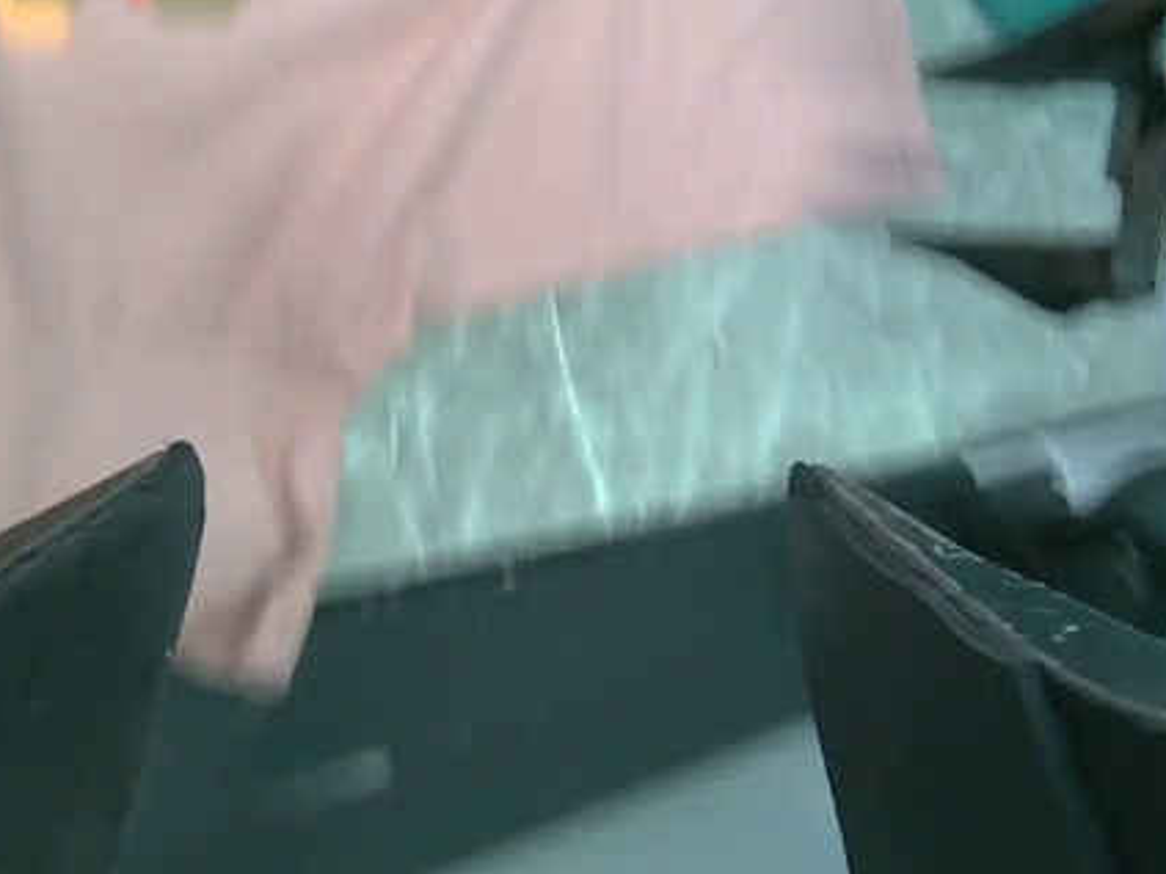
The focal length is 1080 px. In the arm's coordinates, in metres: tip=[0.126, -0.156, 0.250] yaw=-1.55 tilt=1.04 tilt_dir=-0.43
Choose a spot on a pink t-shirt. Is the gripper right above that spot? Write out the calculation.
Pink t-shirt: at (100, 161)
Where the gripper would land: (62, 410)
Error right in the image: about 0.010 m
Error up in the image: about 0.082 m
Image right, in the arm's axes = (cos(yaw), sin(yaw)) = (cos(-1.55), sin(-1.55)) = (0.021, -1.000)
Image up, in the arm's axes = (-sin(yaw), cos(yaw)) = (1.000, 0.021)
Move = error right * image right + error up * image up = 0.010 * (0.021, -1.000) + 0.082 * (1.000, 0.021) = (0.082, -0.008) m
Goal = tip + move = (0.126, -0.156) + (0.082, -0.008) = (0.208, -0.164) m
Length of the move = sqrt(0.082^2 + (-0.008)^2) = 0.082 m
Lined up (within 0.02 m)? 0.082 >= 0.02, so no
